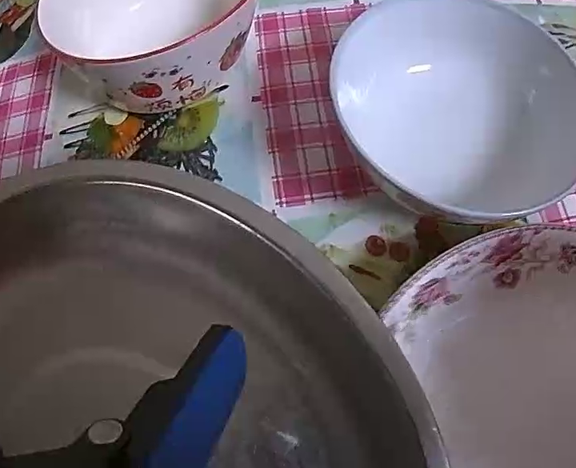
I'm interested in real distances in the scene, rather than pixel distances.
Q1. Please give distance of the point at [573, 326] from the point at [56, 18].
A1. It's about 0.279 m.

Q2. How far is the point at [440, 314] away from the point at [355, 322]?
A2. Best guess: 0.063 m.

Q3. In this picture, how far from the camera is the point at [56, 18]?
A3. The point at [56, 18] sits about 0.205 m away.

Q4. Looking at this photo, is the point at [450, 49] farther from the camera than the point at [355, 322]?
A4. yes

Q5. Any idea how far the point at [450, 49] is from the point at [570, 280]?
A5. 0.123 m or so.

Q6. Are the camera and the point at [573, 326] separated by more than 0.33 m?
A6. no

